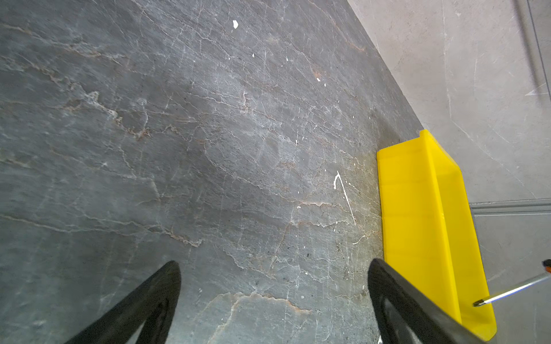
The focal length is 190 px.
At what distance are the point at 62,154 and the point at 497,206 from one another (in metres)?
1.10

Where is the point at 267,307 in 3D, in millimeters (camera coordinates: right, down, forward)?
(-6, 107, 157)

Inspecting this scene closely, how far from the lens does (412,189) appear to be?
27.5 cm

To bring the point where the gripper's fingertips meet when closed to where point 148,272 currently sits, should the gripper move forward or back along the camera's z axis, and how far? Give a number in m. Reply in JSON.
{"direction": "forward", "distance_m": 0.024}

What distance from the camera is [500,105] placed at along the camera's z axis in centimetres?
48.1

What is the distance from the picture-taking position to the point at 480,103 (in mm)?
493

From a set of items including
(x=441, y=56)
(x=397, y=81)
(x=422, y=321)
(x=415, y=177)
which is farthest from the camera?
(x=397, y=81)

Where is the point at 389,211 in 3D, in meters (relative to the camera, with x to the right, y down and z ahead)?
(0.174, 0.063, 0.291)

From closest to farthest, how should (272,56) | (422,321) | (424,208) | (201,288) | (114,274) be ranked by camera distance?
(422,321)
(114,274)
(201,288)
(272,56)
(424,208)

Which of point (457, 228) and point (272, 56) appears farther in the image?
point (457, 228)

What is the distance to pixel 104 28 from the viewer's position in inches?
5.20

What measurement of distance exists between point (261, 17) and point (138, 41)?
14.7 centimetres

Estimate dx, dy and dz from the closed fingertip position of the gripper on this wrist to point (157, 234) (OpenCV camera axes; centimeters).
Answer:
(-7.5, -1.0, 3.1)

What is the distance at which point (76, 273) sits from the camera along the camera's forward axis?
10.0cm

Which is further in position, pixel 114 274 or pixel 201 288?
pixel 201 288

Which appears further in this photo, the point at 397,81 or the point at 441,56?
the point at 397,81

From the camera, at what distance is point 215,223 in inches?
5.80

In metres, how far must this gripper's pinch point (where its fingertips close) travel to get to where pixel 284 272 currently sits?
0.09

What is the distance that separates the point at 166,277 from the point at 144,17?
0.18 meters

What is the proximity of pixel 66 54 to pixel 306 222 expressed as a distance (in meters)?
0.22

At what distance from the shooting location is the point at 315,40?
0.30 m

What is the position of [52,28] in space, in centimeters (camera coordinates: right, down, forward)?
(-13.4, -7.8, 11.5)

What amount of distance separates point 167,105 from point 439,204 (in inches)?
12.50

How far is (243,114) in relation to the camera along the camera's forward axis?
0.18m

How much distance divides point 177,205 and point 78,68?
0.326 feet

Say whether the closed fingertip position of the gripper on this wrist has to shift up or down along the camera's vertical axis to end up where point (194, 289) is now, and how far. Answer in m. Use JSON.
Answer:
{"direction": "down", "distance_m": 0.027}

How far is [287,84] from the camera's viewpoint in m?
0.23
